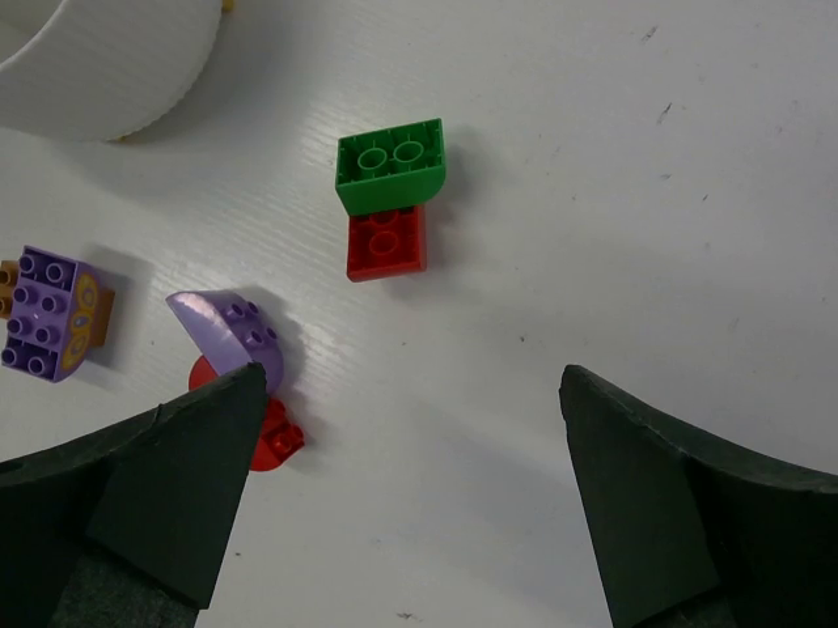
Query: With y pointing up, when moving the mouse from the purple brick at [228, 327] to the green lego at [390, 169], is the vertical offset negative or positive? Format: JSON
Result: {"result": "positive"}
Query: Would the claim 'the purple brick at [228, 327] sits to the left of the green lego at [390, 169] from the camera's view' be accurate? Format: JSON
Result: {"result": "yes"}
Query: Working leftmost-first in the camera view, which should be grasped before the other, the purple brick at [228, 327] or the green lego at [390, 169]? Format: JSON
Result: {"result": "the purple brick"}
